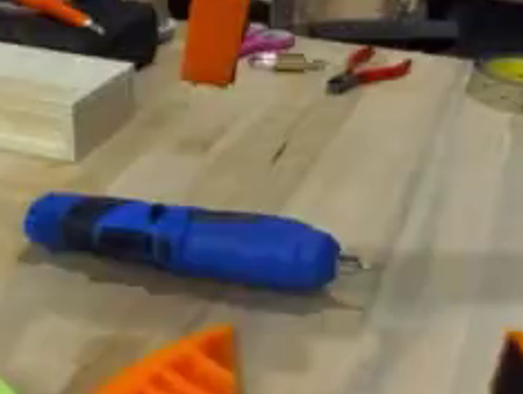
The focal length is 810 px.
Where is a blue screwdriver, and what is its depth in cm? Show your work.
Location: (179, 245)
Edge pixels: (24, 214), (340, 263)
Size in the image = √((340 - 24)² + (263 - 214)²) = 320 px
Actual size ≈ 20.8 cm
Distance = focal length × actual size / size in the image = 810 × 20.8 / 320 = 52.6 cm
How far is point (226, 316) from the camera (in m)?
0.49
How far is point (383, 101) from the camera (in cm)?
79.9
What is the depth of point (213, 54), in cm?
29.1
